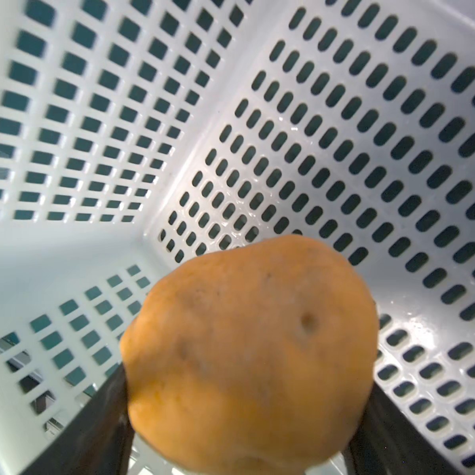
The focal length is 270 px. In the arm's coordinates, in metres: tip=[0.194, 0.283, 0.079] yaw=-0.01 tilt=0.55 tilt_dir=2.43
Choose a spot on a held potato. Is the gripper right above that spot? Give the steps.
Held potato: at (250, 350)
Where the gripper would land: (232, 378)
Gap right in the picture ~ 0.014 m
Gap up in the picture ~ 0.023 m
Picture right, in the arm's axes = (cos(yaw), sin(yaw)) = (cos(-0.01), sin(-0.01)) = (1.000, -0.010)
Picture up, in the arm's axes = (-sin(yaw), cos(yaw)) = (0.010, 1.000)
Move = gap right * picture right + gap up * picture up = 0.014 * (1.000, -0.010) + 0.023 * (0.010, 1.000) = (0.014, 0.023) m
Goal = tip + move = (0.194, 0.283) + (0.014, 0.023) = (0.208, 0.306) m
Distance to move = sqrt(0.014**2 + 0.023**2) = 0.027 m
Lined up (within 0.02 m)? 0.027 >= 0.02, so no
